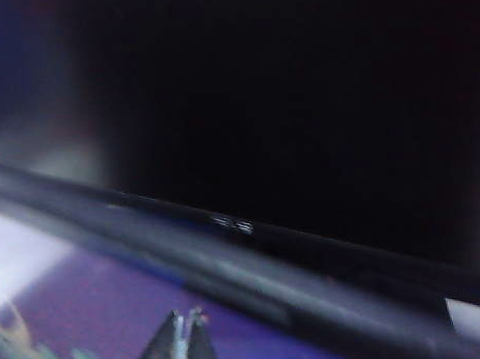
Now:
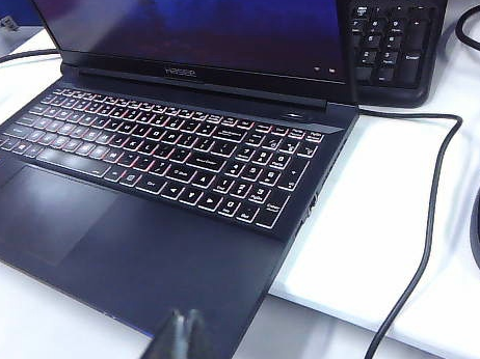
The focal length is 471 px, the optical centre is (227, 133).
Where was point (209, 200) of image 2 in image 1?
out of view
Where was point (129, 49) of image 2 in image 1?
out of view
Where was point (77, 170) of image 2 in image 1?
out of view
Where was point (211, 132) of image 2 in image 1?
out of view
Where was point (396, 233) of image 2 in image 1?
out of view
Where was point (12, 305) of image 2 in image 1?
out of view
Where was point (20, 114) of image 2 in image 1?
out of view
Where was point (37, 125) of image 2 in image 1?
out of view
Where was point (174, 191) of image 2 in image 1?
out of view
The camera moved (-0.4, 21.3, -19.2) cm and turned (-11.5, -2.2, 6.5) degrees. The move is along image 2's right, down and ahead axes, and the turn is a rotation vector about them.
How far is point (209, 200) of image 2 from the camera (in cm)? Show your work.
Match in image 1: out of view, so can't triangulate
Estimated depth: about 36.2 cm
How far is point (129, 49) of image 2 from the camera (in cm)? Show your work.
Match in image 1: out of view, so can't triangulate
Estimated depth: about 49.1 cm
